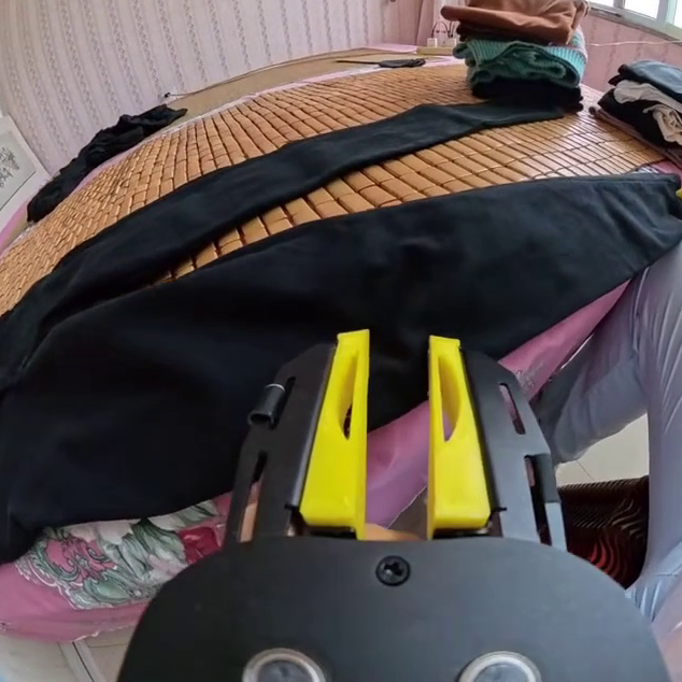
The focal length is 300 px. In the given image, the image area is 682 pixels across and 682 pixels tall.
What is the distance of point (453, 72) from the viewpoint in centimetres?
84.1

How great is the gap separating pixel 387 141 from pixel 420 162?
8.6cm

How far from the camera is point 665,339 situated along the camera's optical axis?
27.2cm

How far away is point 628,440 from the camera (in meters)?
0.627

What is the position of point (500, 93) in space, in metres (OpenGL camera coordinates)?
(0.382, 0.658, -0.551)

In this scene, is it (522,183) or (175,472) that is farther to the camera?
(522,183)

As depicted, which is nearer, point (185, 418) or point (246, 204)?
point (185, 418)

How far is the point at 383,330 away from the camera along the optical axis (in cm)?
21.8

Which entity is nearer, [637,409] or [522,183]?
[522,183]

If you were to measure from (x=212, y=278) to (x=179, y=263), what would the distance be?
14.0cm

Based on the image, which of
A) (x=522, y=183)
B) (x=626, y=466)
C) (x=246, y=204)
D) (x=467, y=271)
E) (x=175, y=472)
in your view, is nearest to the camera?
(x=175, y=472)

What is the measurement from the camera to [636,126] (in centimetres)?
38.2

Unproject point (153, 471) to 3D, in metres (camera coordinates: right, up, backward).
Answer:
(-0.137, -0.090, -0.185)

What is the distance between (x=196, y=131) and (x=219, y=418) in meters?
0.965

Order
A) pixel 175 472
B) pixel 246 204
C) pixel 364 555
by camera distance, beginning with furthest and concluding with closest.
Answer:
pixel 246 204, pixel 175 472, pixel 364 555

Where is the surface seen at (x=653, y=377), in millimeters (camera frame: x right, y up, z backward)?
(471, -61, -295)

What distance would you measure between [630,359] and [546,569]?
1.763 ft

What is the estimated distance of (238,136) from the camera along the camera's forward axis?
2.033 ft

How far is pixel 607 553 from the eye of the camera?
276 millimetres

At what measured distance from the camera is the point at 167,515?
0.665 feet

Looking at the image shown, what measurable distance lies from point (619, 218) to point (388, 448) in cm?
40.1

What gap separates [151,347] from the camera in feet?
0.719

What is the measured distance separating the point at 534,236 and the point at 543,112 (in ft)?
1.853
